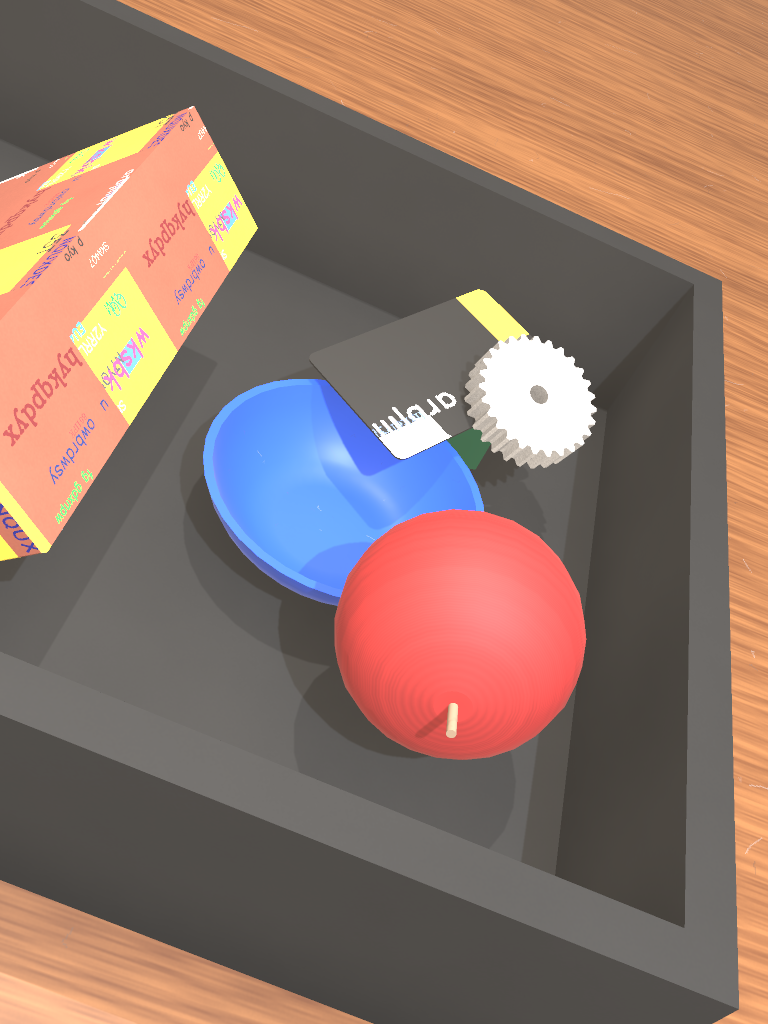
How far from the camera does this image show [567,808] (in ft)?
1.054

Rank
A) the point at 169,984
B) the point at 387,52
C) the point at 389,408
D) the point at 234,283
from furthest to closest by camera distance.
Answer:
the point at 387,52
the point at 234,283
the point at 389,408
the point at 169,984

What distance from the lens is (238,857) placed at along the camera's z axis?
22.3 centimetres

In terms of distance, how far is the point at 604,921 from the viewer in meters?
0.222

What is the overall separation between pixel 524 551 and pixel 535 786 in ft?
0.310

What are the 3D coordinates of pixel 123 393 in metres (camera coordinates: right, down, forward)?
(-0.070, -0.032, 0.284)

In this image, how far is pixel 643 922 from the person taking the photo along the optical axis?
225 mm

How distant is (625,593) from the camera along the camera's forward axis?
13.81 inches

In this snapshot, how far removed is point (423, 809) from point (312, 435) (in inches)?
5.47

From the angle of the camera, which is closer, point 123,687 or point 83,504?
point 123,687

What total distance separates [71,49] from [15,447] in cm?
24.2

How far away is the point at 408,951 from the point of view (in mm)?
235

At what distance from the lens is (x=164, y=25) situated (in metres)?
0.412

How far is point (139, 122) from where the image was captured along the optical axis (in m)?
0.430

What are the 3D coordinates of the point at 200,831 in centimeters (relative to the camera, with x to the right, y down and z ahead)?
(-3.8, 6.6, 21.9)

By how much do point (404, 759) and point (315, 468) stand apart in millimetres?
113

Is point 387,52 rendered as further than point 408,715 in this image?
Yes
